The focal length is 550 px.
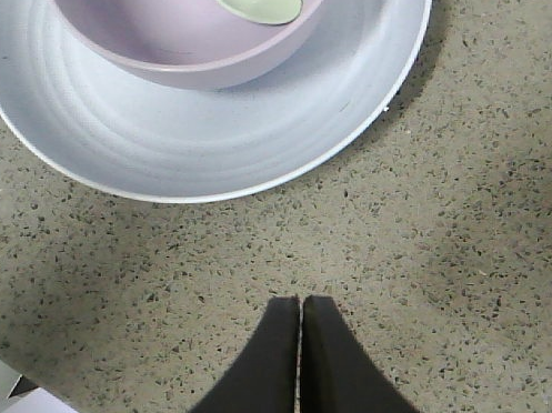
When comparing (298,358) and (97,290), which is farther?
(97,290)

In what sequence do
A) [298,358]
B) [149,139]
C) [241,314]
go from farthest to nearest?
[149,139]
[241,314]
[298,358]

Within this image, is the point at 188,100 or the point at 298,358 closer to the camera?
the point at 298,358

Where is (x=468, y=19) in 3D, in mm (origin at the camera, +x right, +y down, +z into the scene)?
(97, -95, 276)

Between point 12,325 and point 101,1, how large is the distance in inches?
6.06

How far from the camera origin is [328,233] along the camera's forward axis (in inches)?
9.85

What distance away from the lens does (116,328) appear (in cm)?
24.9

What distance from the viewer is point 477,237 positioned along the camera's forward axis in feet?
0.792

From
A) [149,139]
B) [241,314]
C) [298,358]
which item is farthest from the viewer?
[149,139]

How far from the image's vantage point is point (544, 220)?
24.0cm

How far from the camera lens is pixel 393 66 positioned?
0.808 feet

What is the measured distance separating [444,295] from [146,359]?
0.433 feet

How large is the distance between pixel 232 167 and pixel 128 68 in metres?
0.061

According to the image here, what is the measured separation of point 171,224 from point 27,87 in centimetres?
9.7

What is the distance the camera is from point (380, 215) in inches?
9.83

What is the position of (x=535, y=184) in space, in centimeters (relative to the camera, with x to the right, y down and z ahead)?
(11.8, -1.0, 24.6)

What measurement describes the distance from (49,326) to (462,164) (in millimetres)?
201

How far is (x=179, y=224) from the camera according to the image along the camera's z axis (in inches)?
10.26

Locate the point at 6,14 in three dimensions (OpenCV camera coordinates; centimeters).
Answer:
(-13.4, -9.6, 28.4)

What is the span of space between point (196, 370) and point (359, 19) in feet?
0.599

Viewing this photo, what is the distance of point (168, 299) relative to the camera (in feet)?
0.822

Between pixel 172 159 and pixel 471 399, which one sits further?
pixel 172 159

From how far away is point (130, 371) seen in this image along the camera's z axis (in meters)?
0.243
